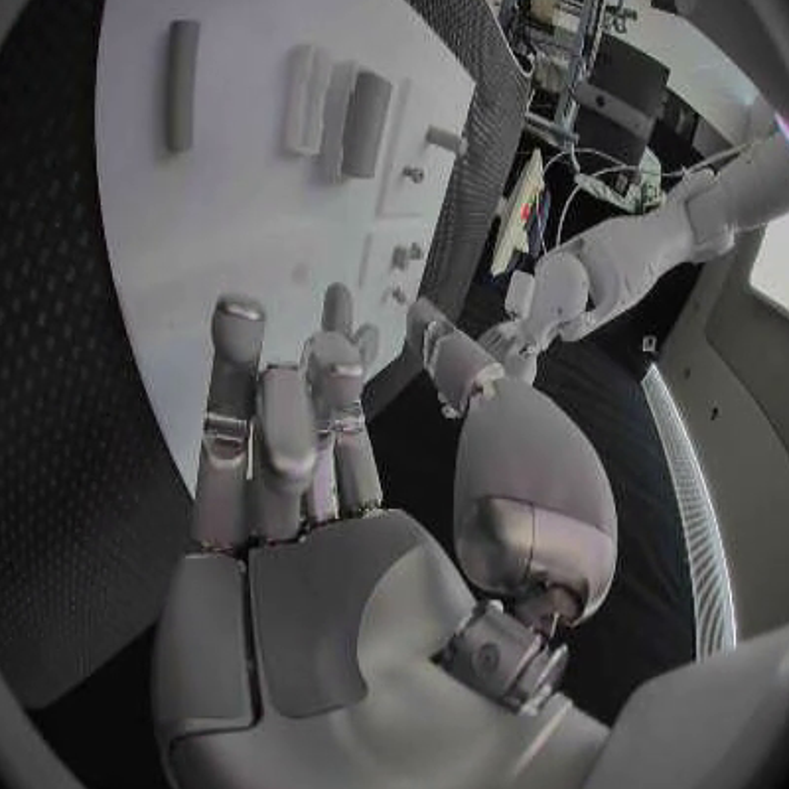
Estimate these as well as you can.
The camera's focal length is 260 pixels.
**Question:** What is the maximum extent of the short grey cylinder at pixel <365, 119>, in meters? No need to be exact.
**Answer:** Along its longest axis, the short grey cylinder at pixel <365, 119> measures 0.06 m.

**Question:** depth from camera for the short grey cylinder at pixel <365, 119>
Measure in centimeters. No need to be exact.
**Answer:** From where the picture was taken, the short grey cylinder at pixel <365, 119> is about 15 cm away.

